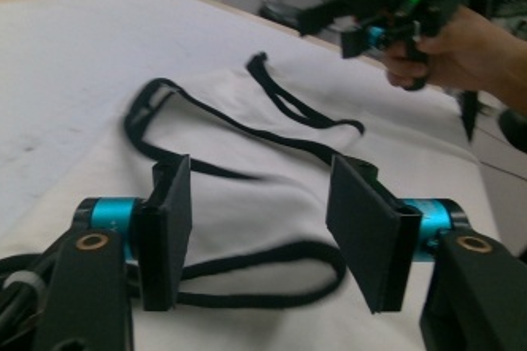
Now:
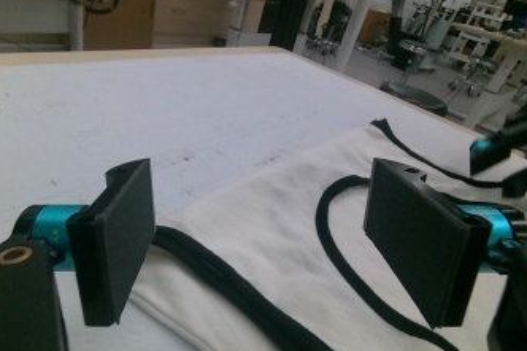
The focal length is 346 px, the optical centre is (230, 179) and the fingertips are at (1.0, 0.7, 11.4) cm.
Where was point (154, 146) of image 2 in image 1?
out of view
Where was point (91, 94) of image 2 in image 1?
out of view
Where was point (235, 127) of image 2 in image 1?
[93, 92]
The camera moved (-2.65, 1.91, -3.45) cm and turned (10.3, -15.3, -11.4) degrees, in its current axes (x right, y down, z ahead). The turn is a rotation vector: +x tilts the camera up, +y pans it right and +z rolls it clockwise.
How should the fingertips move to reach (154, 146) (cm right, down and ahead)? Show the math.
Same point in image 1: out of view, so can't triangulate
Estimated depth ≈ 27.0 cm
Right of the camera = (x - centre x) · depth / focal length = (154 - 230) · 27.0 / 346 = -5.9 cm
Down from the camera = (y - centre y) · depth / focal length = (146 - 179) · 27.0 / 346 = -2.6 cm
Offset = (right, down, depth) - fingertips = (-5.9, -2.6, 27.0) - (1.0, 0.7, 11.4) = (-6.9, -3.3, 15.6) cm
Between the fingers? no
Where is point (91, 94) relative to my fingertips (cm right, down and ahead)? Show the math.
Same point in image 1: out of view, so can't triangulate
Estimated depth ≈ 32.2 cm
Right of the camera = (x - centre x) · depth / focal length = (91 - 230) · 32.2 / 346 = -12.9 cm
Down from the camera = (y - centre y) · depth / focal length = (94 - 179) · 32.2 / 346 = -7.9 cm
Offset = (right, down, depth) - fingertips = (-12.9, -7.9, 32.2) - (1.0, 0.7, 11.4) = (-13.9, -8.6, 20.8) cm
Between the fingers? no
